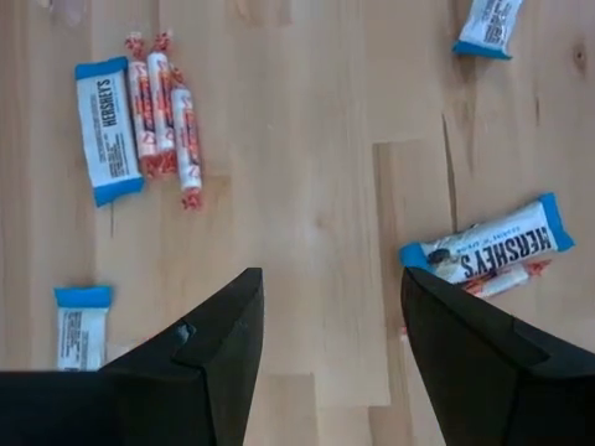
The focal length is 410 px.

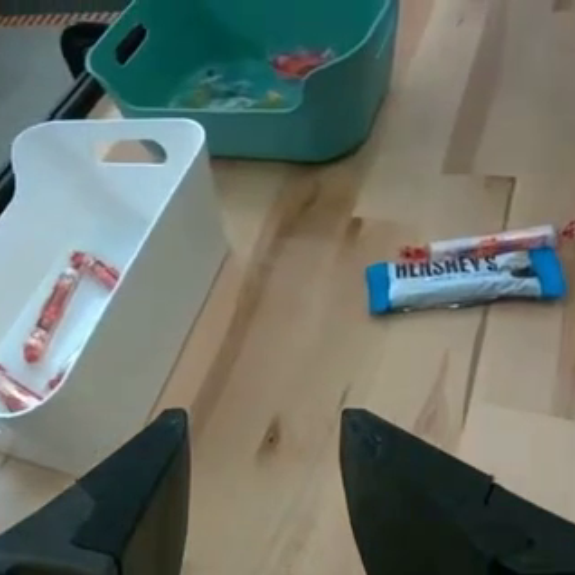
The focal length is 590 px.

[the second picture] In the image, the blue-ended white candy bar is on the right.
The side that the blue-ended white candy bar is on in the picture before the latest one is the left.
